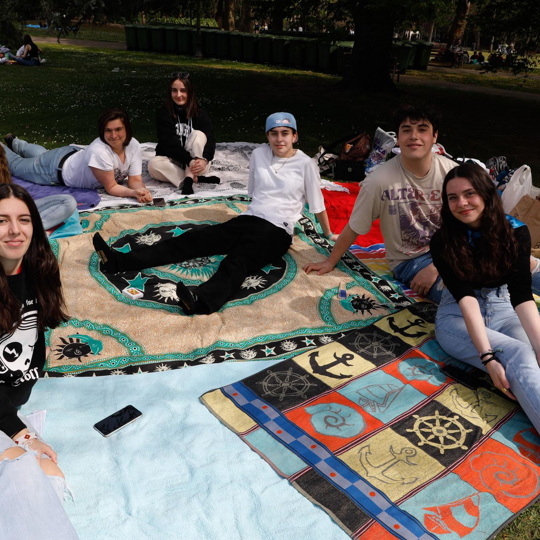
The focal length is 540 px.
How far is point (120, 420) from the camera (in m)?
3.264
